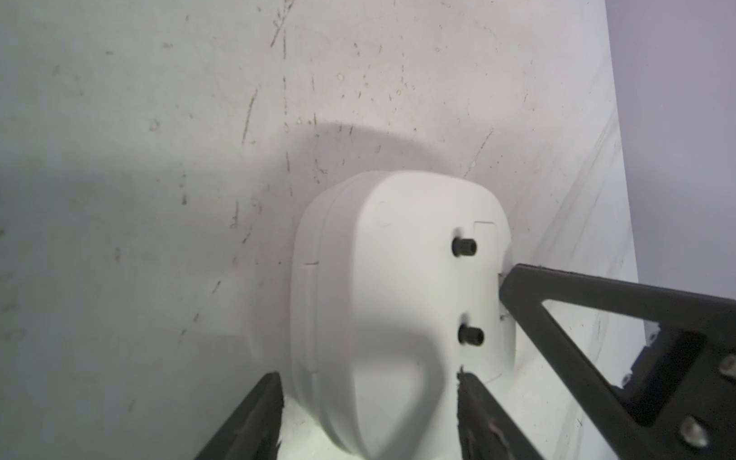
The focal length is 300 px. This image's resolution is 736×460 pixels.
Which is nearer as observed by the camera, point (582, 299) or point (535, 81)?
point (582, 299)

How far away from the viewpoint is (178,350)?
3.63 inches

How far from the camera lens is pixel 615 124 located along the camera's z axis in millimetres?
390

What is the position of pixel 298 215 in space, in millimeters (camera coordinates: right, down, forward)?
(-26, -5, 116)

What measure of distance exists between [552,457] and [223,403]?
254mm

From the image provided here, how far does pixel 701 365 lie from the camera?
9.4cm

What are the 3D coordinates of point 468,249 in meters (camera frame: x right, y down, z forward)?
(0.036, 0.006, 0.108)

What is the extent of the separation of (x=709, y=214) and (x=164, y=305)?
1.972 feet

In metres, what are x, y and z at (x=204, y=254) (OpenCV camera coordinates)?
(-0.051, 0.007, 0.097)

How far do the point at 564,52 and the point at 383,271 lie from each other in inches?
13.01

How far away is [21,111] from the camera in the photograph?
74 mm

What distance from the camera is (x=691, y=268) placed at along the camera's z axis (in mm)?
419

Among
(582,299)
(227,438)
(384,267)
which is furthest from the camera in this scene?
(582,299)

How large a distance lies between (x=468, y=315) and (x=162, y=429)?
0.101 metres

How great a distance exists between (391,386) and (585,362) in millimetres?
73

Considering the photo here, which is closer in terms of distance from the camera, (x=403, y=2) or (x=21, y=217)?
(x=21, y=217)

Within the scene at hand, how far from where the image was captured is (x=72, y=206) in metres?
0.079

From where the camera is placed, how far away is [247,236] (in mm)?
105

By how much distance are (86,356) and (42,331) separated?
0.011 metres

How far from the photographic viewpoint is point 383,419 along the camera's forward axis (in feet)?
0.293

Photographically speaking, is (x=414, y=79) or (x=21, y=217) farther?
(x=414, y=79)

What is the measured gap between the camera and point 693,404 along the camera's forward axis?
93 mm

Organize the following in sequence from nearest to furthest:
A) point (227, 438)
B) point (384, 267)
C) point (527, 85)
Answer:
point (227, 438)
point (384, 267)
point (527, 85)
